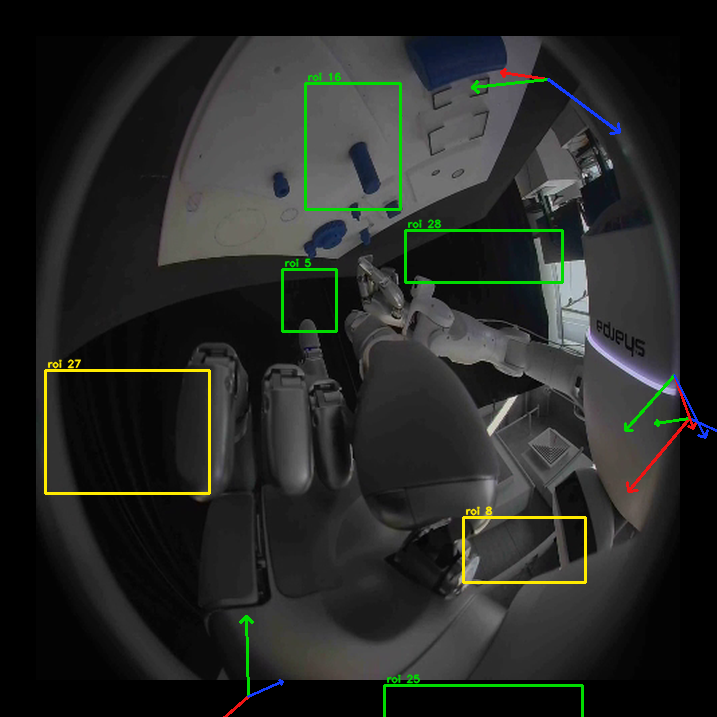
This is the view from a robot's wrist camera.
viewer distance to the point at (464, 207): 372 mm
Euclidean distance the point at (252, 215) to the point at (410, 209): 294 mm
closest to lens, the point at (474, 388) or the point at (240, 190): The point at (240, 190)
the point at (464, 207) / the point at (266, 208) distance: 496 mm
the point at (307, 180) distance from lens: 134 mm
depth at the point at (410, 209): 305 mm
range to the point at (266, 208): 158 mm
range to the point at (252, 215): 155 mm
